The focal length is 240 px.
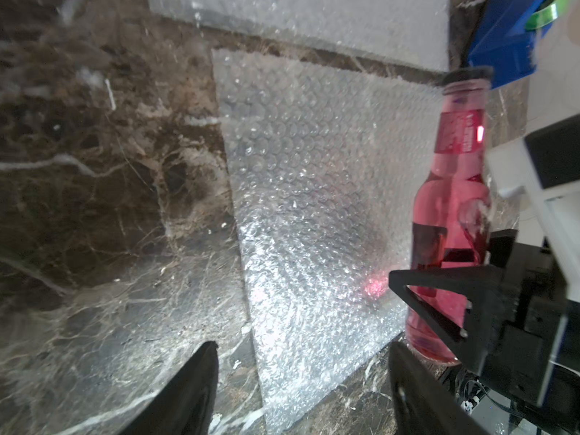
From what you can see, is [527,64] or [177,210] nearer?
[177,210]

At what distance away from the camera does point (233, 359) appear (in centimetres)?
16.6

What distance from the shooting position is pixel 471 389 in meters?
0.427

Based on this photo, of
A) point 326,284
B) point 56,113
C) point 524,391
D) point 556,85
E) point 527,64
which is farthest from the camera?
point 556,85

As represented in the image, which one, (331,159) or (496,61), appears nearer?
(331,159)

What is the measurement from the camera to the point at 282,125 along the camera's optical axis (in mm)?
168

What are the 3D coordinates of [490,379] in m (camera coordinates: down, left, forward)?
(0.101, -0.133, 0.154)

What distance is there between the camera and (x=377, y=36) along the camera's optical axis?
210 mm

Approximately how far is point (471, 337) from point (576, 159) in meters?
0.115

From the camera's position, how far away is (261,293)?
0.173 m

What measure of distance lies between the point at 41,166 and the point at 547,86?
2.636ft

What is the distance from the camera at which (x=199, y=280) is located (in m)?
0.148

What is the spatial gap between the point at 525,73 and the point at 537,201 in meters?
0.262

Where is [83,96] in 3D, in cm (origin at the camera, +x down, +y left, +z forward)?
(-5.0, 9.1, 11.2)

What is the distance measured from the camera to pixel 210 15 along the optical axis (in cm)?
13.5

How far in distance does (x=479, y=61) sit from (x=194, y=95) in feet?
1.168

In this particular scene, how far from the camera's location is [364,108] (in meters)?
0.213
